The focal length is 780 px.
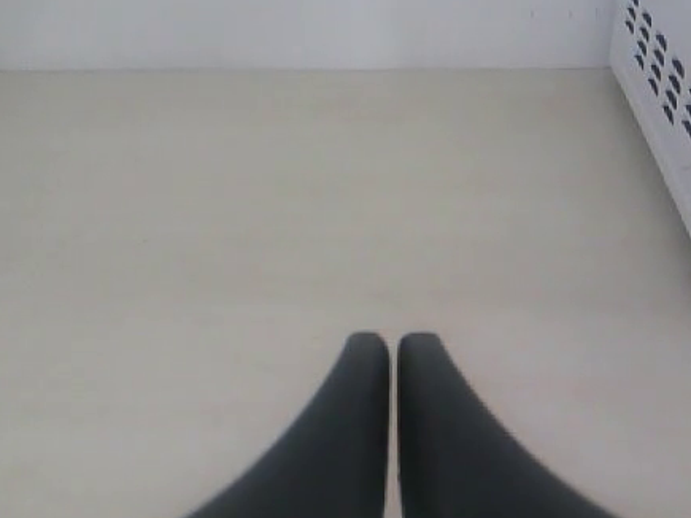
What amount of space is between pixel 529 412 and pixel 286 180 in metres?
0.253

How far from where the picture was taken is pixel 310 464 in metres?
0.078

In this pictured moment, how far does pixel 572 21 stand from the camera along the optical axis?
62.3 centimetres

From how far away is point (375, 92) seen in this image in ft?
2.114

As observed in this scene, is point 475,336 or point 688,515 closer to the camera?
point 688,515

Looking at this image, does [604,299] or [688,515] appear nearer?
[688,515]

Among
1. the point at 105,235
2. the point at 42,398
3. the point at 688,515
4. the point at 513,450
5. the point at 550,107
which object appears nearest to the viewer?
the point at 513,450

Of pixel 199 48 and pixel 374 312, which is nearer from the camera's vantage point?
pixel 374 312

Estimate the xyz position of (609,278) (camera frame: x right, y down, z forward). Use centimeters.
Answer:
(14.8, 1.1, 43.1)

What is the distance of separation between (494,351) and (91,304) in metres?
0.223

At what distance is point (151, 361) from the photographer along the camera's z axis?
406mm

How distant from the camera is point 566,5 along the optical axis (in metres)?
0.614

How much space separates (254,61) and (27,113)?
0.187 metres

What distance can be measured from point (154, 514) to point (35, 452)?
0.069 meters

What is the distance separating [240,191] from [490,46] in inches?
10.24

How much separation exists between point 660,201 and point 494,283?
13.9cm

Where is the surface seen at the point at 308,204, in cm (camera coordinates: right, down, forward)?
(-2.4, -3.6, 51.3)

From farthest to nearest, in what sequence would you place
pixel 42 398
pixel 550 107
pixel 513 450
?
pixel 550 107
pixel 42 398
pixel 513 450

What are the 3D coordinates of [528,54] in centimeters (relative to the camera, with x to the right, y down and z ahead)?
(15.5, -17.3, 64.6)

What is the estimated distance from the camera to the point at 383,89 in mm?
649

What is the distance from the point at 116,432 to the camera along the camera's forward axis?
0.370 m

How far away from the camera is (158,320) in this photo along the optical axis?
431mm

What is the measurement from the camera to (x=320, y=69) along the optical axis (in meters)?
0.676
